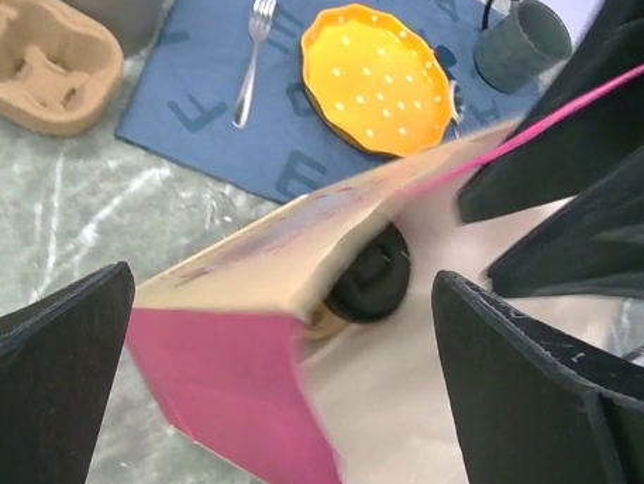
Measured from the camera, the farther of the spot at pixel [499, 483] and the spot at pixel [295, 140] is the spot at pixel [295, 140].
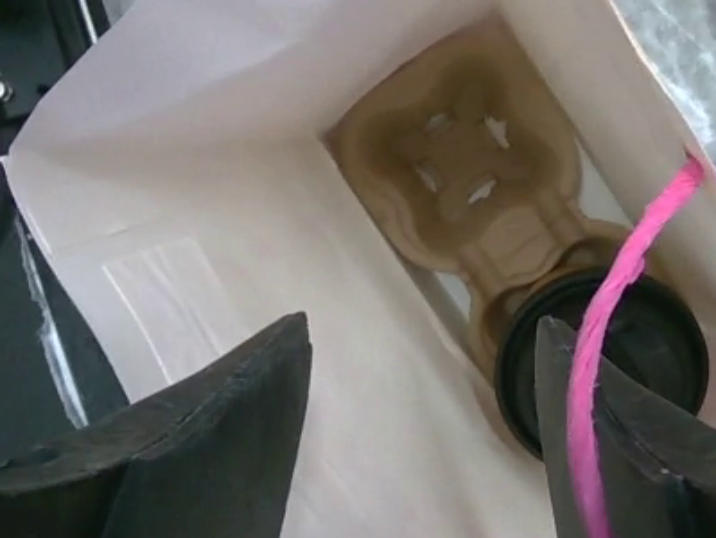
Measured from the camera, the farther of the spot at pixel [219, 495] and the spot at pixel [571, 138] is the spot at pixel [571, 138].
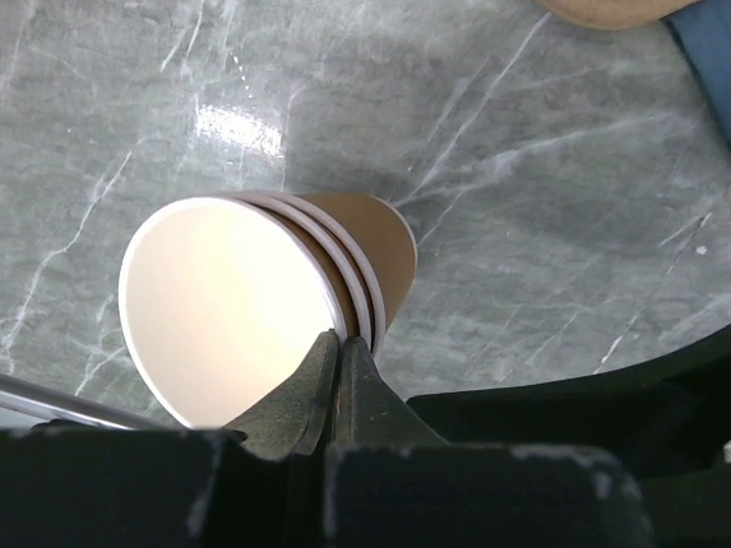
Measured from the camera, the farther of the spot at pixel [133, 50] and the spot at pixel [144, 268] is the spot at pixel [133, 50].
